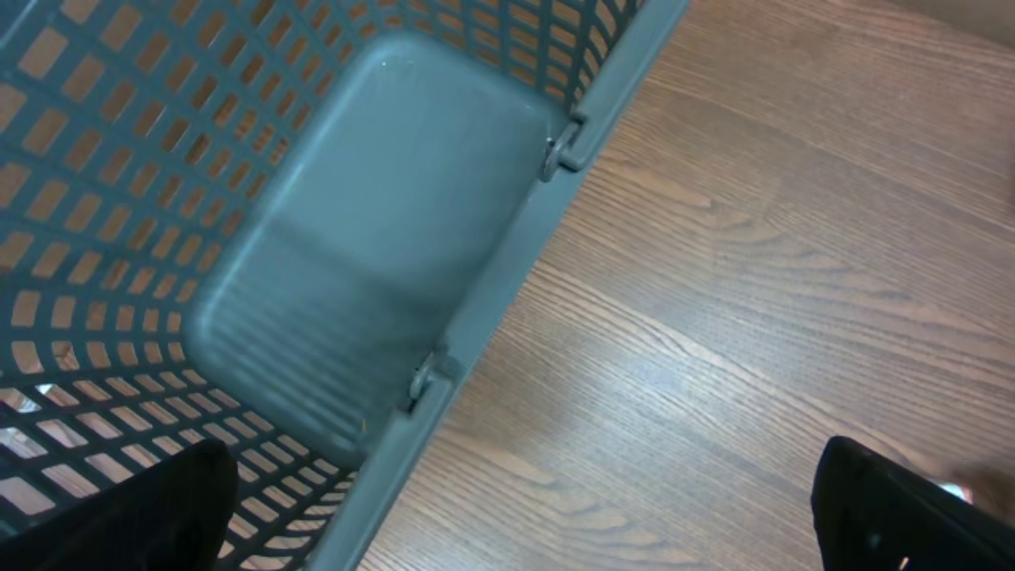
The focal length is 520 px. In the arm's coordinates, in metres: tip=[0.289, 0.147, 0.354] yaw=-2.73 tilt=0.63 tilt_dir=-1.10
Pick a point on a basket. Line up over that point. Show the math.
Basket: pixel (294, 165)
Spot straight below the gripper: (528, 397)
Offset right in the image ≈ -0.214 m
Offset up in the image ≈ 0.206 m
Image right, in the arm's axes = (cos(yaw), sin(yaw)) = (cos(-2.73), sin(-2.73)) = (-0.916, -0.400)
Image up, in the arm's axes = (-sin(yaw), cos(yaw)) = (0.400, -0.916)
Move = offset right × image right + offset up × image up = -0.214 × (-0.916, -0.400) + 0.206 × (0.400, -0.916) = (0.278, -0.103) m
Target = tip + move = (0.289, 0.147) + (0.278, -0.103) = (0.567, 0.044) m
Distance to move = √(0.278² + (-0.103)²) = 0.296 m
Lined up already (within 0.02 m)? 0.296 ≥ 0.02, so no
